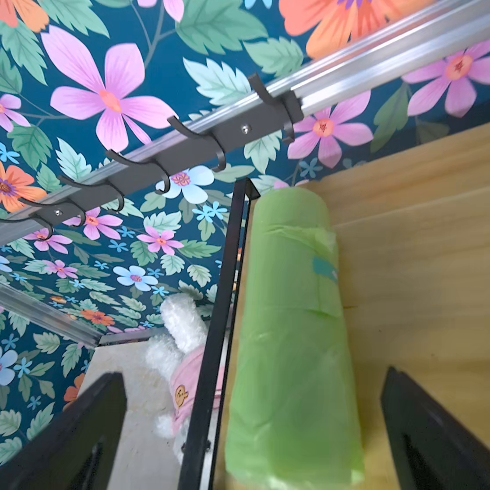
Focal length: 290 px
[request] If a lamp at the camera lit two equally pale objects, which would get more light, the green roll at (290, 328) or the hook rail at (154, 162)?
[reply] The green roll.
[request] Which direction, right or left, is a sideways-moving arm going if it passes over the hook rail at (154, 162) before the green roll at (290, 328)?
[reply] Right.
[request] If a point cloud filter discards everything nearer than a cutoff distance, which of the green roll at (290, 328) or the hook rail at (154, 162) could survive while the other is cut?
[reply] The hook rail.
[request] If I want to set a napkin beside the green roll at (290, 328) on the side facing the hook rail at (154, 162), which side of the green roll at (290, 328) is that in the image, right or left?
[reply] Left.
